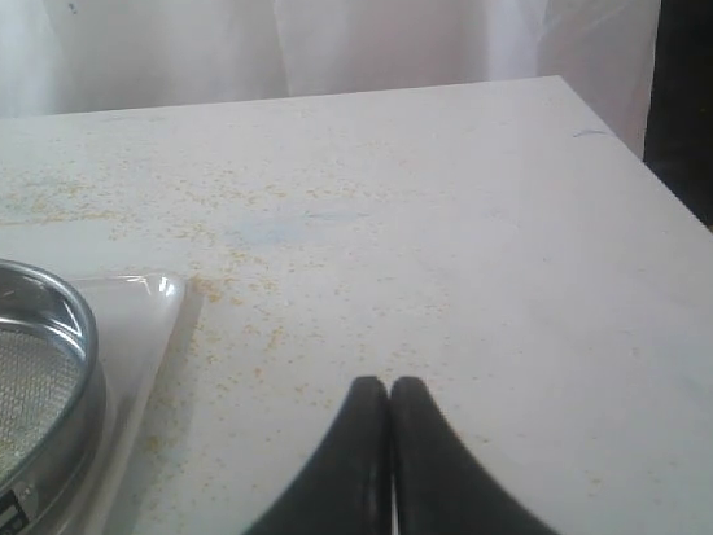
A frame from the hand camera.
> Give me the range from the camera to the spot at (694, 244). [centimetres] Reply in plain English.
Roughly 44.3 centimetres from the viewpoint.
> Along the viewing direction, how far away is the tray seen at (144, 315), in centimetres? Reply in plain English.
Its depth is about 41.2 centimetres.
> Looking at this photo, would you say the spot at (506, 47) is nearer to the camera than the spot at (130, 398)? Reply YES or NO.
NO.
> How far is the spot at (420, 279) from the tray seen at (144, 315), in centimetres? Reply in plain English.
roughly 17.9 centimetres
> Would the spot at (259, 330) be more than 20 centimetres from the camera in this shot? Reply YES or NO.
YES.
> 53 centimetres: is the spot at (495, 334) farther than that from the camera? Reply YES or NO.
NO.
